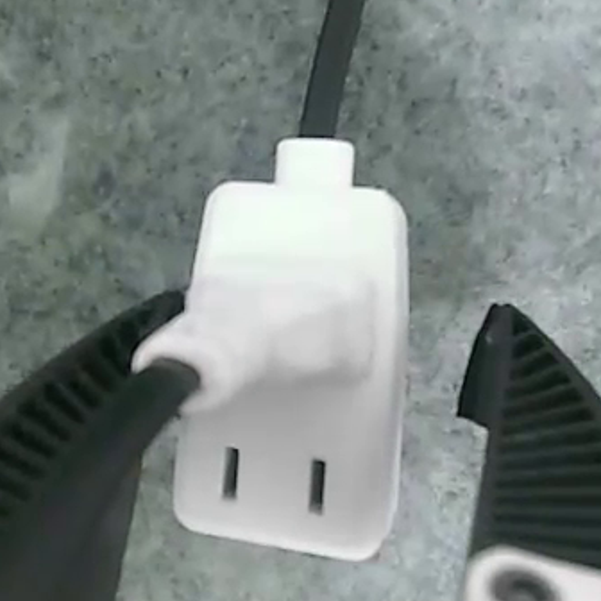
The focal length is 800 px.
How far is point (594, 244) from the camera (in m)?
0.14
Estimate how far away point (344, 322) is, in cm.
10.7
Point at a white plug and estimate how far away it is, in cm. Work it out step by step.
Pixel: (319, 245)
Endpoints: (260, 543), (282, 141)
Size in the image = √((282 - 260)² + (543 - 141)²) = 403 px
Physical size ≈ 5.6 cm
Depth = focal length × physical size / size in the image = 800 × 5.6 / 403 = 11.1 cm
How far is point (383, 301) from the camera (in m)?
0.11
